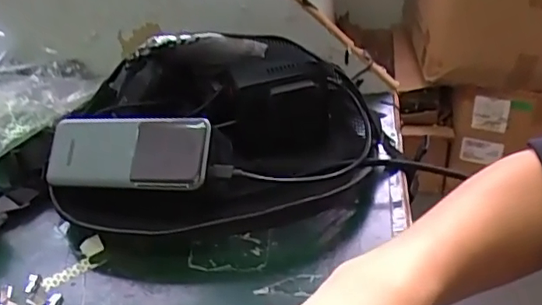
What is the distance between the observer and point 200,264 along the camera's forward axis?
15.63 inches

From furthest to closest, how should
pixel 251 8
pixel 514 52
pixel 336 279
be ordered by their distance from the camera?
pixel 514 52, pixel 251 8, pixel 336 279

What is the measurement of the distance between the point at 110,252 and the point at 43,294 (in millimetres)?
52

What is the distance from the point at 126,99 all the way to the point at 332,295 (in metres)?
0.288

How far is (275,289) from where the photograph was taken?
0.372 m

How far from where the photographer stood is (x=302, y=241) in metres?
0.413

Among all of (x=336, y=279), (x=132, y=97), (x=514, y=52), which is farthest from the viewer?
(x=514, y=52)

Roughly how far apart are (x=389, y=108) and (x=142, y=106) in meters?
0.234

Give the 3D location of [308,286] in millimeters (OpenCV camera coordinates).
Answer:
(24, 87, 372)

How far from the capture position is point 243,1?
555 millimetres

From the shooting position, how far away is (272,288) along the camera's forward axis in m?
0.373

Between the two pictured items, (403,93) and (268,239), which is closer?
(268,239)

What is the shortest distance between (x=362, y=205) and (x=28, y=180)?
0.277 metres

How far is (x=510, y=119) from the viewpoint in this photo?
4.777 ft

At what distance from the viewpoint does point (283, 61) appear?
0.487 m

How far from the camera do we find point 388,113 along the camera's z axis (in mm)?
547

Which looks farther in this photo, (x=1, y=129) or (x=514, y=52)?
(x=514, y=52)

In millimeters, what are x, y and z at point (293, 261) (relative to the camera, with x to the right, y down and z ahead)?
(15, 75, 395)

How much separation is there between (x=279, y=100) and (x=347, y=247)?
0.436 feet

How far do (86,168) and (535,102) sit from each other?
1194mm

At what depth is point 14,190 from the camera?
1.579ft

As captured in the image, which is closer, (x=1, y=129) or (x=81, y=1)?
(x=1, y=129)

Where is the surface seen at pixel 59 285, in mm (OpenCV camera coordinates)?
(-145, 91, 393)
